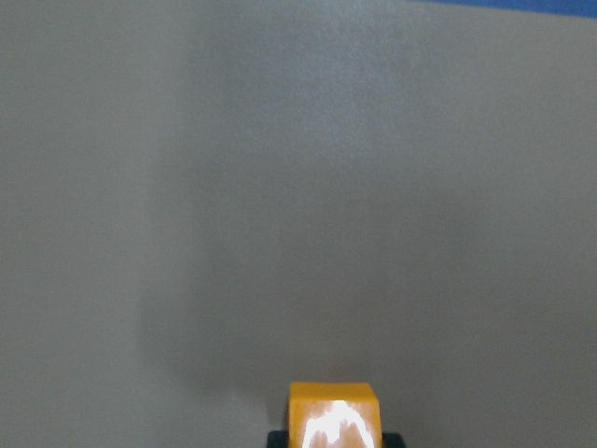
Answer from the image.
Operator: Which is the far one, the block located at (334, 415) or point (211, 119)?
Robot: point (211, 119)
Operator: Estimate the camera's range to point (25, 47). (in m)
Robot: about 0.182 metres
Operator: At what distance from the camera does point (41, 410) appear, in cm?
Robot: about 17.5 centimetres
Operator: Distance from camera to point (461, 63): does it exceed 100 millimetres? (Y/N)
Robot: Y
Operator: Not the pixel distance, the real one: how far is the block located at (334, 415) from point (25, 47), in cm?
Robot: about 19.4 centimetres
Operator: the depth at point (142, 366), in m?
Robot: about 0.174 metres
